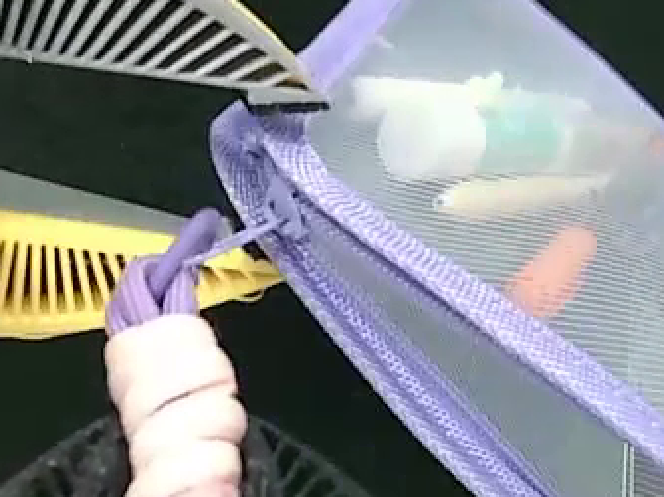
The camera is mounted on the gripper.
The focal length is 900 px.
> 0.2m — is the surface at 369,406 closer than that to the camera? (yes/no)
no
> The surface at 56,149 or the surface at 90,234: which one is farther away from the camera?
the surface at 56,149
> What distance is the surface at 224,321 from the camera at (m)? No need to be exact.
~0.29m
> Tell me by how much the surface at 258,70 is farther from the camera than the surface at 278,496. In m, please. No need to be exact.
~0.05m
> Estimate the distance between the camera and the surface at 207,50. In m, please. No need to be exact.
~0.16m
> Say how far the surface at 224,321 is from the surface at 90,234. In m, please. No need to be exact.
~0.13m
